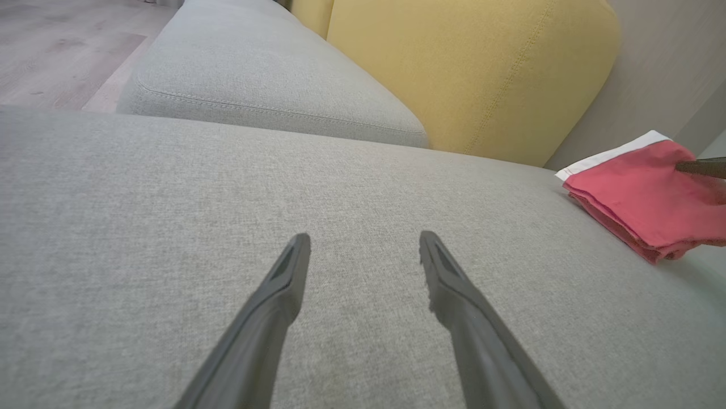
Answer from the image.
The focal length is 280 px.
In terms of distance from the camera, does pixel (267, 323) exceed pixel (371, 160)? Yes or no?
no

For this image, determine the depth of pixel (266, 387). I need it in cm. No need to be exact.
7 centimetres

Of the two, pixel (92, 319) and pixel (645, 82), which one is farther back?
pixel (645, 82)

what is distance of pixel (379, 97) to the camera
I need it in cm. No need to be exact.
60 centimetres

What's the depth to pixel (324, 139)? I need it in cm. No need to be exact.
31 centimetres

